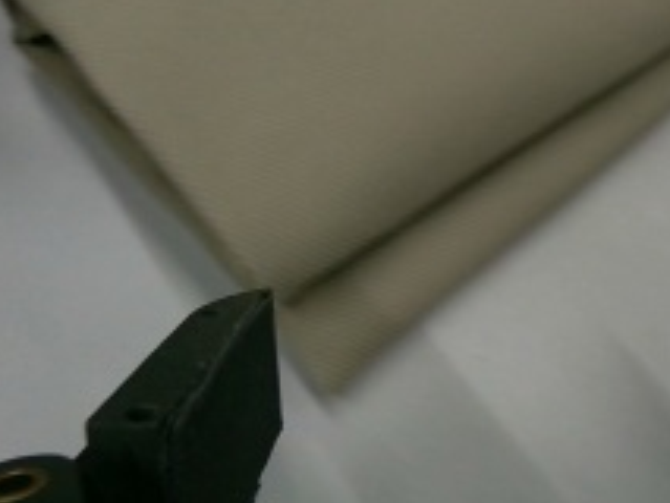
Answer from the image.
Which one is less deep in the scene, pixel column 366, row 366 or pixel column 77, row 297?
=> pixel column 366, row 366
Could you tell me how far apart the cloth at column 407, row 83 and pixel column 366, row 366 really are, in centimetres?
=> about 5.8 cm
Pixel column 20, row 344 and pixel column 435, row 158: distance, in centimetres?
=> about 9.0 cm
